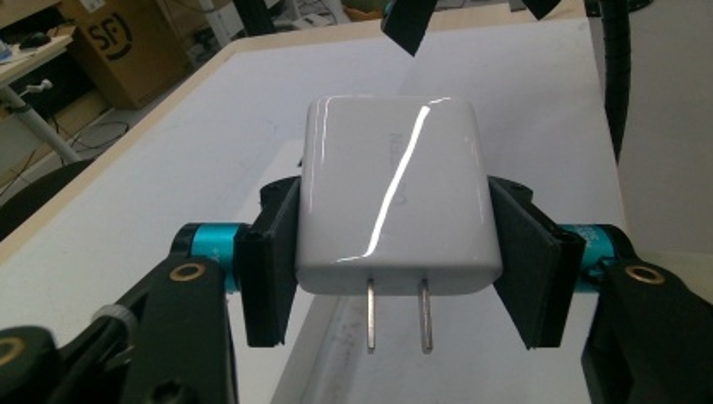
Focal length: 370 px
point (556, 355) or point (89, 59) in front = Point (556, 355)
measured depth of point (81, 47) = 2089 millimetres
nearer item, point (383, 89) vs point (700, 151) = Point (383, 89)
point (348, 243) range from camera = 82 millimetres
camera depth of point (156, 45) = 2378 millimetres
Euclidean point (348, 243)–point (81, 47) = 2685 millimetres
